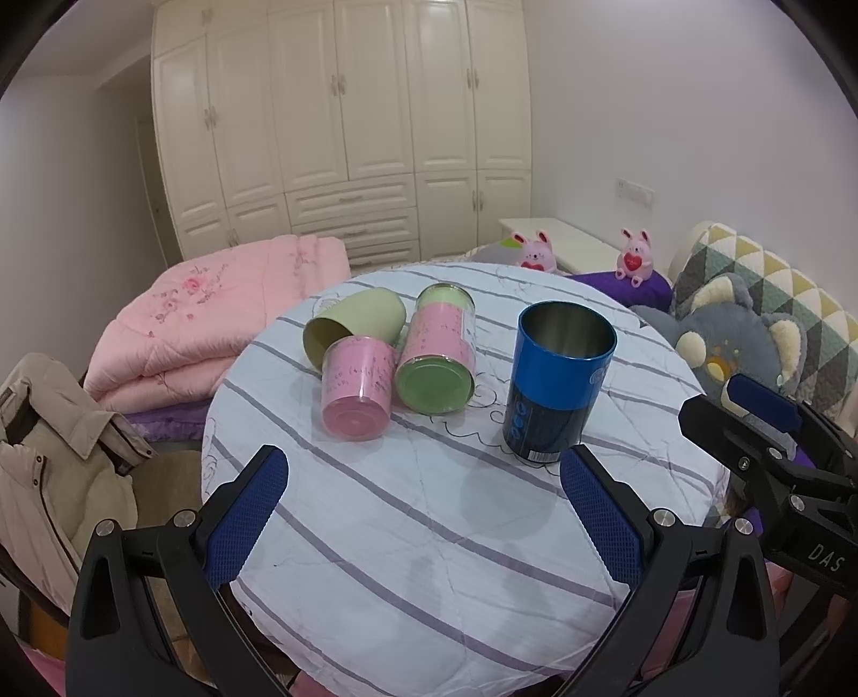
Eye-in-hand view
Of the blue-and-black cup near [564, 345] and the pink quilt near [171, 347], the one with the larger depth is the pink quilt.
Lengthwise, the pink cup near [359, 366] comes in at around 3.5 in.
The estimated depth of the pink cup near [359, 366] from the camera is 10.3 in.
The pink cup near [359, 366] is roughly 2.2 in across.
